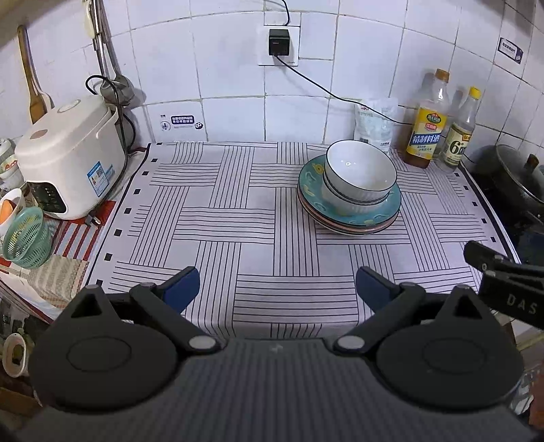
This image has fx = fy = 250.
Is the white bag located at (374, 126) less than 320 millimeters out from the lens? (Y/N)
N
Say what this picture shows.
It shows a kitchen counter with stacked dishes, bottles and a rice cooker, seen from above a black gripper.
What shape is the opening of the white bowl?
The opening of the white bowl is round.
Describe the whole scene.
A striped surface sits against a white tiled wall, with stacked plates and bowls toward the back right and two bottles beside them. A white rice cooker stands on the left, and a black cable runs from an outlet on the wall. Dark gripper parts fill the bottom of the view.
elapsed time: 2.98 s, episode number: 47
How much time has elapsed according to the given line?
2.98 s
